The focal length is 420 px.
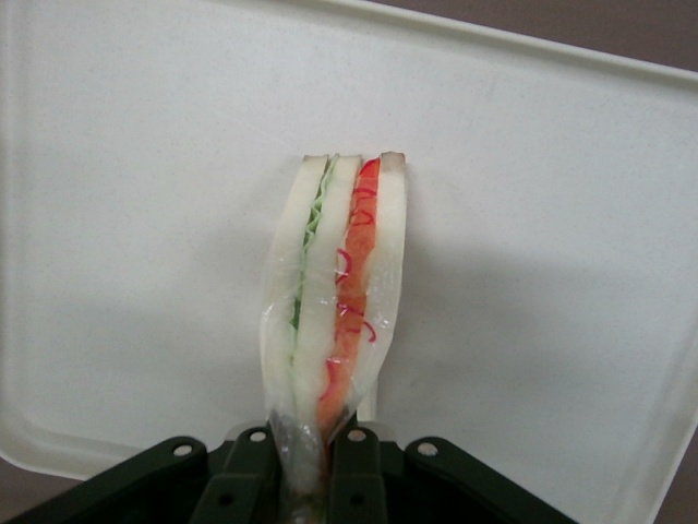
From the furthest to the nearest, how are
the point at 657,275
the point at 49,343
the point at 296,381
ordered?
the point at 49,343
the point at 657,275
the point at 296,381

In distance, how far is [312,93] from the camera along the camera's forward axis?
19.5cm

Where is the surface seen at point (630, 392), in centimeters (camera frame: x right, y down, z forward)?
(14.8, 6.6, 22.3)

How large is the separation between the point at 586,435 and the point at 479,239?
4.95 inches

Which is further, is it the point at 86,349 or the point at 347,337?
the point at 86,349

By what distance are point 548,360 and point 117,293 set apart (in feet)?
0.75

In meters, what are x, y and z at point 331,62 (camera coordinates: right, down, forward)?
(-0.010, -0.093, 0.191)

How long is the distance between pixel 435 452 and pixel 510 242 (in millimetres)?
129

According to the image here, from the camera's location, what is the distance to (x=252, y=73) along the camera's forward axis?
193 mm

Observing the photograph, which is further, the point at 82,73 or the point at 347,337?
the point at 82,73

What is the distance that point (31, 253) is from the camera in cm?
21.7

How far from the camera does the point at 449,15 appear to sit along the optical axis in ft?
0.61

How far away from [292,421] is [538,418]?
16.7 cm

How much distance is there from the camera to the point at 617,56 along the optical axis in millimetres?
185

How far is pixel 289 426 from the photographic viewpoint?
11.7 cm

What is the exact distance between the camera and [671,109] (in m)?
0.19

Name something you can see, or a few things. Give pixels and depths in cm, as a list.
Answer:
- sandwich [333, 295]: 13.0 cm

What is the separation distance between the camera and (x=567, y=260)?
8.18 inches
